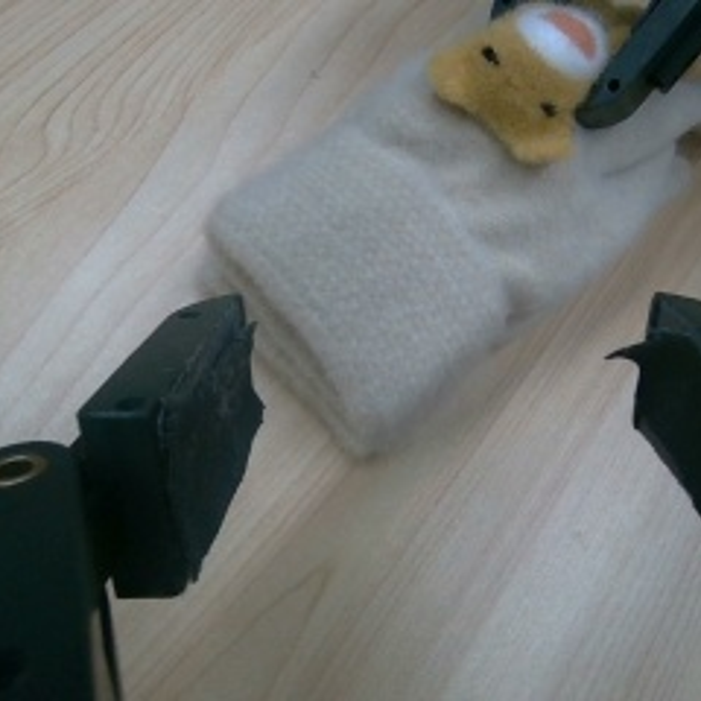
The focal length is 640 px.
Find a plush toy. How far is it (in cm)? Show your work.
Pixel: (518, 74)
Opposite edges: (463, 44), (585, 92)
Apparent size = sqrt((585 - 463)^2 + (92 - 44)^2) = 131 px
Actual size ≈ 3.3 cm
Depth = focal length * actual size / apparent size = 640 * 3.3 / 131 = 16.1 cm
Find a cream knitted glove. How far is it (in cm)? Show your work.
Pixel: (404, 240)
Opposite edges: (386, 85), (562, 299)
Apparent size = sqrt((562 - 386)^2 + (299 - 85)^2) = 277 px
Actual size ≈ 7.7 cm
Depth = focal length * actual size / apparent size = 640 * 7.7 / 277 = 17.8 cm
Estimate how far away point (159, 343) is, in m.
0.09
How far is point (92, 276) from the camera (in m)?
0.19
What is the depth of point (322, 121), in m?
0.23
